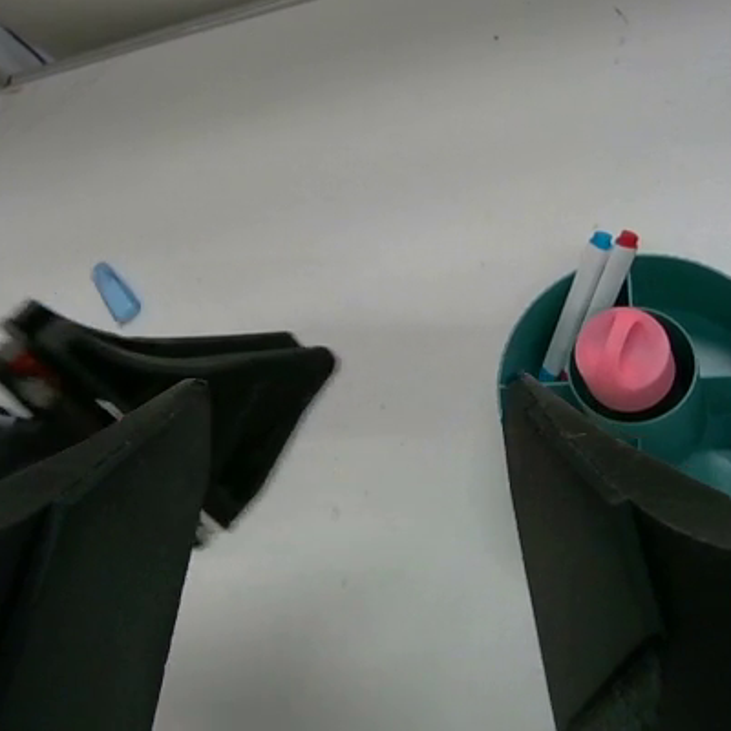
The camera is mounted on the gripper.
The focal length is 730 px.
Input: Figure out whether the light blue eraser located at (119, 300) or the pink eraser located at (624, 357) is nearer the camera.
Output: pink eraser
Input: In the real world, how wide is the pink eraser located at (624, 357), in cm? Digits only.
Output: 4.0
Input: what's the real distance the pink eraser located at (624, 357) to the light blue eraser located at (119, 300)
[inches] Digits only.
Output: 20.0
